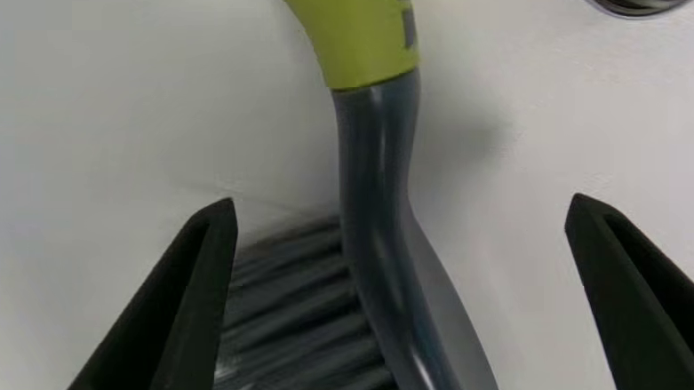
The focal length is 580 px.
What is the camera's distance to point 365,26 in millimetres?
115

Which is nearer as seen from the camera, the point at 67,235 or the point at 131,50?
the point at 131,50

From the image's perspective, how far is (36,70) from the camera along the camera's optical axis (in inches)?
7.29

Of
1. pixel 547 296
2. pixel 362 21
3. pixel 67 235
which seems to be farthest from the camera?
pixel 67 235

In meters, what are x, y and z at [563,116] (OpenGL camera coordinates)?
(0.058, 0.021, -0.153)

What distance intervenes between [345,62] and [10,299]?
18.6 centimetres

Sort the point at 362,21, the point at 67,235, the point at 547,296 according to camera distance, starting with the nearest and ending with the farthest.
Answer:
the point at 362,21 < the point at 547,296 < the point at 67,235

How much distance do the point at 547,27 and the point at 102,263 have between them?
167 millimetres

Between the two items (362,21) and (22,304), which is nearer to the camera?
(362,21)

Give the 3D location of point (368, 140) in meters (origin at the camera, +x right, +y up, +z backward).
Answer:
(0.005, 0.011, -0.121)

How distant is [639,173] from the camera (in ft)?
0.502

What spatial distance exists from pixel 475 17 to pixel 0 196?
17.4 cm

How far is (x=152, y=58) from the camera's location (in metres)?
0.174

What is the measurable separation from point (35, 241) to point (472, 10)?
0.172 meters

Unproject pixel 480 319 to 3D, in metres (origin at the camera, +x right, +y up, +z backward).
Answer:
(0.043, -0.040, -0.182)

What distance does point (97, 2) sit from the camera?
0.172 m

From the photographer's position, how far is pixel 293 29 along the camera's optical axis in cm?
16.1

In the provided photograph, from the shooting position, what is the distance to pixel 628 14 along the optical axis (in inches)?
5.42

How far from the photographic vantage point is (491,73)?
0.153 metres

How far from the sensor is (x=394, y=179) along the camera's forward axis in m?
0.125

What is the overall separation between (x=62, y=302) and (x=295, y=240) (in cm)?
11.1

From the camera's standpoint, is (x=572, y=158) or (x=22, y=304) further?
(x=22, y=304)
